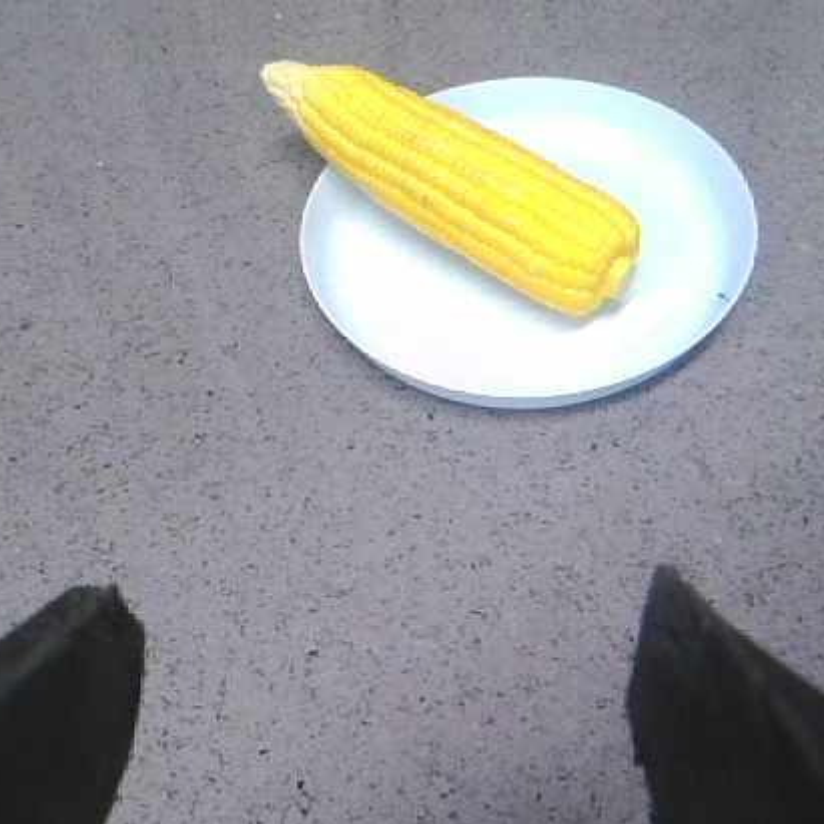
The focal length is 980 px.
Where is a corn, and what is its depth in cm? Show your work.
Position in the image: (490, 199)
Opposite edges: (415, 226), (474, 121)
Size in the image = √((474 - 415)² + (226 - 121)²) = 120 px
True size ≈ 4.6 cm
Distance = focal length × true size / size in the image = 980 × 4.6 / 120 = 37.6 cm
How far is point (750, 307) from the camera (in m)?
0.389
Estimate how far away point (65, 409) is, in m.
0.393
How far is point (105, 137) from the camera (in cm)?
49.1
